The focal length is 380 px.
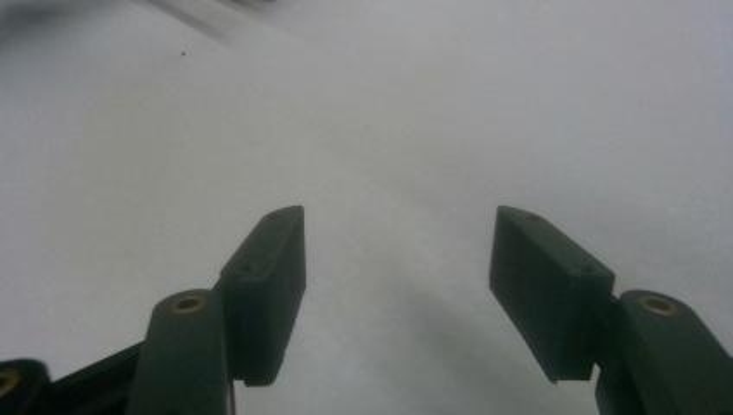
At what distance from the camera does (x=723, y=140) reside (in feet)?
0.572

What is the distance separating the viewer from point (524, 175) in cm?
17.7

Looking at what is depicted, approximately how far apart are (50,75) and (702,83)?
1.366ft

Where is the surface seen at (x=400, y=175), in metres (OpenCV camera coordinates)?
(0.017, -0.016, 0.186)

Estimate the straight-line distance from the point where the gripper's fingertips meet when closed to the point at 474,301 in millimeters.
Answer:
58

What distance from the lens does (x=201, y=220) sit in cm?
18.5

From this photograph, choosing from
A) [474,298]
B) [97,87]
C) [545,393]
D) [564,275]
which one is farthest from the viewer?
[97,87]

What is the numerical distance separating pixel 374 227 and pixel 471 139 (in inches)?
2.76

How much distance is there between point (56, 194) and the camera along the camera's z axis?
20.7 cm

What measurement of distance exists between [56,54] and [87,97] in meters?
0.077

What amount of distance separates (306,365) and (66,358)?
103mm

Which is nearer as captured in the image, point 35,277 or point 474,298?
point 474,298

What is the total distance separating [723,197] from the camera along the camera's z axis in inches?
6.26

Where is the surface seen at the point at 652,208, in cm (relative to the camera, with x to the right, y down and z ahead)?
(12.3, 0.0, 16.0)

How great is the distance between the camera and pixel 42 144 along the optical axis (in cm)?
23.2

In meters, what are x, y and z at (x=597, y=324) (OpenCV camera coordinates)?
(0.044, 0.022, 0.071)

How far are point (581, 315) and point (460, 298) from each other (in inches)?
3.15

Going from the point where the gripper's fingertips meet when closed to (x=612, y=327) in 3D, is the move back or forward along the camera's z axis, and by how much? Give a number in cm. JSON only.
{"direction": "back", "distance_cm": 4.5}

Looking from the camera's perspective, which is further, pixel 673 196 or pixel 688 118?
pixel 688 118

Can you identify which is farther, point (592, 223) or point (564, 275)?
point (592, 223)

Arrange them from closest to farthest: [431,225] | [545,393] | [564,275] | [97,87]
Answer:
[564,275] → [545,393] → [431,225] → [97,87]

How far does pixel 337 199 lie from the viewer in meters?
0.182

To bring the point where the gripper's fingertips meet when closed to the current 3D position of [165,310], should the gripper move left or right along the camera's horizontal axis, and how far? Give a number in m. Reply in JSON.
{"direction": "left", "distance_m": 0.043}

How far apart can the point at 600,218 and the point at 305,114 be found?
0.520 ft

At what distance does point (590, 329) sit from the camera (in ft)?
0.234

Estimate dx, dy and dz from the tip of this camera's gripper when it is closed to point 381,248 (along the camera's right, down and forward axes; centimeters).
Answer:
(-0.2, 1.1, 5.3)

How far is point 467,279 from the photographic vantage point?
0.153 metres
